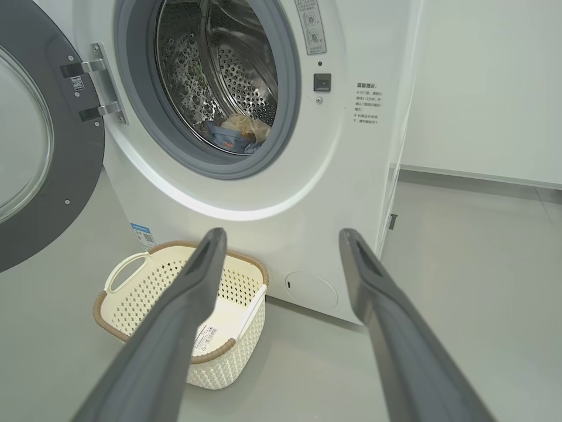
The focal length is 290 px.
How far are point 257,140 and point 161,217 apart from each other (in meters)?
0.276

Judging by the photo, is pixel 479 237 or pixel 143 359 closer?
pixel 143 359

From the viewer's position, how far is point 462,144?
93.7 cm

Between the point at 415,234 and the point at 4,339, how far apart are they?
107.8cm

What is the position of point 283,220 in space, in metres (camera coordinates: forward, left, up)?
(0.500, -0.004, -0.016)

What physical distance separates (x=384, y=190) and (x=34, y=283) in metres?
0.912

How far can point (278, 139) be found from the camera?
1.454 feet

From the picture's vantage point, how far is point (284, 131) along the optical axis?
0.433m

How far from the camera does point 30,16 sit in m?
0.402

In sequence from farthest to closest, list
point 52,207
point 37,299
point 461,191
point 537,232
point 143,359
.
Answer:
point 461,191, point 537,232, point 37,299, point 52,207, point 143,359

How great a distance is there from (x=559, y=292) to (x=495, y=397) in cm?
35.1

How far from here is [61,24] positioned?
0.470m

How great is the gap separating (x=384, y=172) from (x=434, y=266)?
0.472 metres

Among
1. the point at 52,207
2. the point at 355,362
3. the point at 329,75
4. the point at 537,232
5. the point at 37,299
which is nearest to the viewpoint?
the point at 329,75

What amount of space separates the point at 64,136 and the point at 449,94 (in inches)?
38.42

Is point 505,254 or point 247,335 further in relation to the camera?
point 505,254

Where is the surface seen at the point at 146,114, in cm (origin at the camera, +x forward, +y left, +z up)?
(52.6, 24.4, 17.5)

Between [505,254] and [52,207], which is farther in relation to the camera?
[505,254]

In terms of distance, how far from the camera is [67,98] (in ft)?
1.527

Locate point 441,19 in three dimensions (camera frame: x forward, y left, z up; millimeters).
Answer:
(803, -429, 511)

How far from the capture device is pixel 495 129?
0.881 metres

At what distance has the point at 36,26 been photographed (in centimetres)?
41.1

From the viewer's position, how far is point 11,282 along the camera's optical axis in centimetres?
74.4
